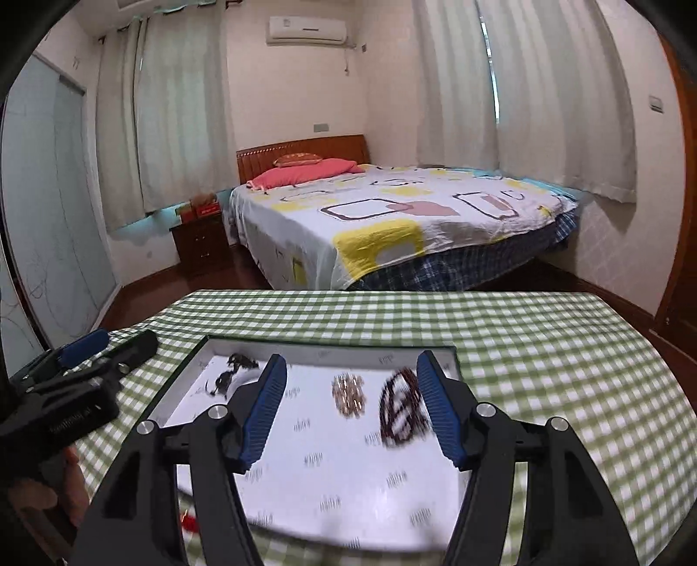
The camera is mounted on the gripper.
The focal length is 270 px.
[request] Can you tell me whether the point at (288, 255) or the point at (334, 248) is closer to the camera?
[reply] point at (334, 248)
[request] Depth reading at the point at (320, 321), in centimetres?
[reply] 43.0
[request] Depth estimate for the point at (404, 93), please. Answer in centimetres.
[reply] 188.1
[request] Which is farther away in this picture, the point at (566, 197) or the point at (264, 130)?
[reply] point at (264, 130)
[request] Please tell me the depth of the point at (405, 170) as seen from the camera. Answer in centimetres.
[reply] 193.2
